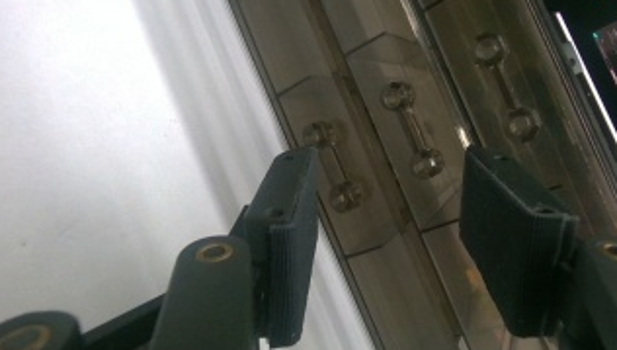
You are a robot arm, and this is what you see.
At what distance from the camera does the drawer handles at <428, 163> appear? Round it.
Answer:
14cm
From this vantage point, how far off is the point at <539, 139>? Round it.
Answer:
13cm
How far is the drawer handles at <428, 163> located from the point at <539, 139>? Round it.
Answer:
4cm
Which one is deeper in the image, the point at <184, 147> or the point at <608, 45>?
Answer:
the point at <608, 45>
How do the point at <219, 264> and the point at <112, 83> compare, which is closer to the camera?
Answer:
the point at <219, 264>
